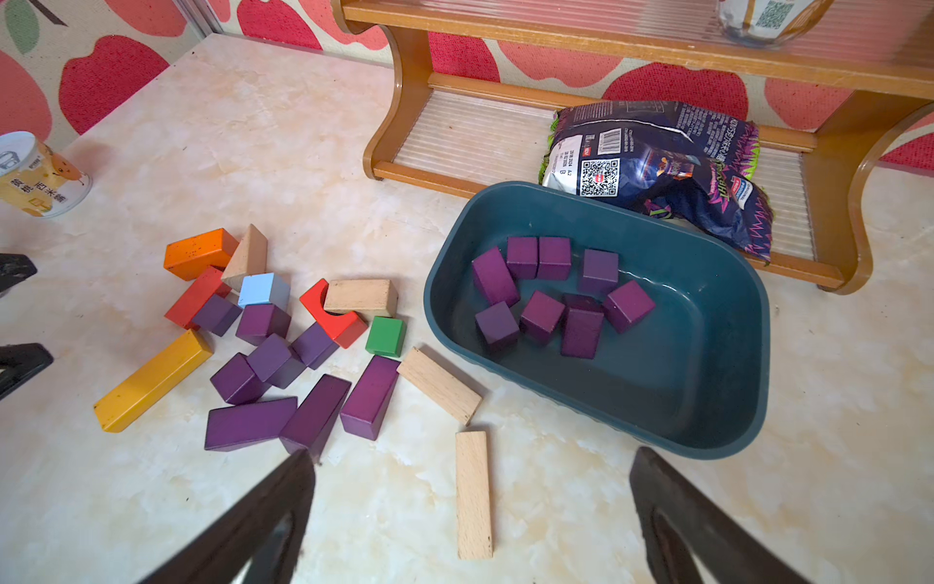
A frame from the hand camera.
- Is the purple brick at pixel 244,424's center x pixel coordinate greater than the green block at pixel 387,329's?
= no
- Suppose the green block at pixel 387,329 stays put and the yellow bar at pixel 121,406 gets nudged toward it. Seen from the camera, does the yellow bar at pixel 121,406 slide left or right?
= right
